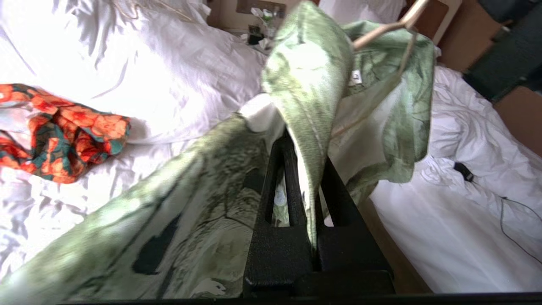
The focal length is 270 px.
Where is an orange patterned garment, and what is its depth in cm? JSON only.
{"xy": [78, 134], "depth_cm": 74.7}
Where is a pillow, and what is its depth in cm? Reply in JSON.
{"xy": [157, 69], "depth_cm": 83.3}
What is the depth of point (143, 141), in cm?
88.2
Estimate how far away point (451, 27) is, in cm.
252.6
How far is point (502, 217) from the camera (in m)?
1.102
